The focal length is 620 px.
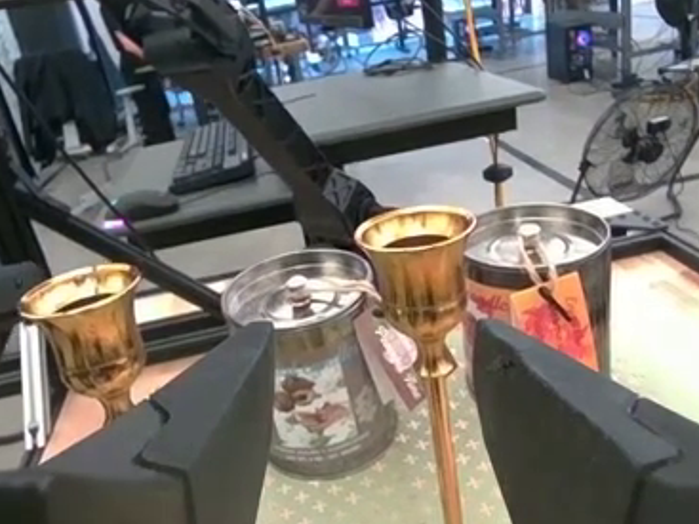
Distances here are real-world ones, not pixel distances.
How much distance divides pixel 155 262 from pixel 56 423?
0.658 ft

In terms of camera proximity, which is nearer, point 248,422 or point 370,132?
point 248,422

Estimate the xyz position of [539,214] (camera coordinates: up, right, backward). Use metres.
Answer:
(0.026, 0.100, -0.330)

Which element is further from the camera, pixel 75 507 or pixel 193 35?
pixel 193 35

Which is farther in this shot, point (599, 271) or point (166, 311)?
point (166, 311)

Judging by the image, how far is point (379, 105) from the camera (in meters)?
1.126

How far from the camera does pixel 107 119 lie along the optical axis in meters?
3.767

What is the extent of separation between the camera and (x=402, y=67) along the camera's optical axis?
145.2 cm

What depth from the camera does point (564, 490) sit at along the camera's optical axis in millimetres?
77

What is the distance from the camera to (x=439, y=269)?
16.5cm

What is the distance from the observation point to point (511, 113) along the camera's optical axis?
103.3 centimetres

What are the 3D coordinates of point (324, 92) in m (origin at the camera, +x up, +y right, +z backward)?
(0.376, -0.056, -1.353)

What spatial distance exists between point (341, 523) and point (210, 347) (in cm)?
30.5

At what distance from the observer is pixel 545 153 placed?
3.744 meters

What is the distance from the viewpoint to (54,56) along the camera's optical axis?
3629 mm

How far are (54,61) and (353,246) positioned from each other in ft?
12.055

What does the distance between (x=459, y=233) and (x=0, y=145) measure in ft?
1.939

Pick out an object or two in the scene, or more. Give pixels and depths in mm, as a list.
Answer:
- gold holders (416, 256): 163 mm
